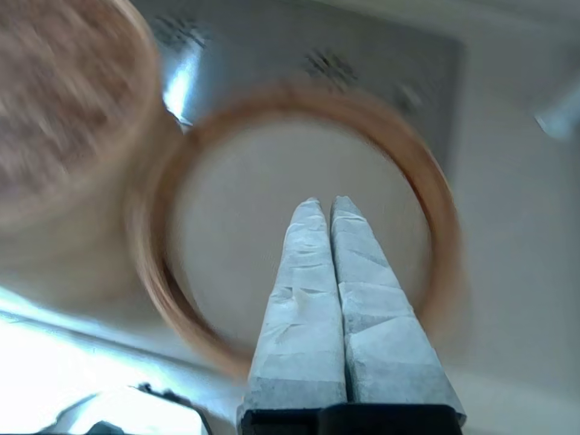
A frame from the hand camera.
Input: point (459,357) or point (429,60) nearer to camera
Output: point (459,357)
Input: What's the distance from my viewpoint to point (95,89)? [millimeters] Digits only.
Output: 324
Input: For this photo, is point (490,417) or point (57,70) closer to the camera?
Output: point (57,70)
